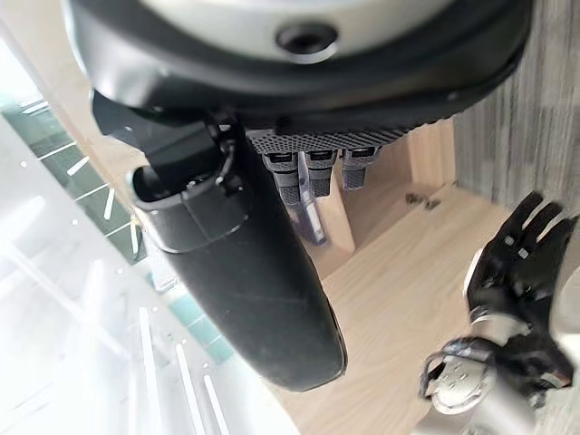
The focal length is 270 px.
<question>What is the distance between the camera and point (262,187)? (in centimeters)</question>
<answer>About 6.4 centimeters.</answer>
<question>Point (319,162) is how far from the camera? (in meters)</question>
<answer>About 0.141 meters.</answer>
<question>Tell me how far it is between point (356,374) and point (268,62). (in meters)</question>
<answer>About 0.576 meters.</answer>
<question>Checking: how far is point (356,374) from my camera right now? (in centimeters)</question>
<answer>About 51.3 centimeters.</answer>
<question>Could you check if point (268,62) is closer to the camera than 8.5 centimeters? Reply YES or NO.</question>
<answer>YES.</answer>
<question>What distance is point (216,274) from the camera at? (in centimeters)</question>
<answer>About 6.6 centimeters.</answer>
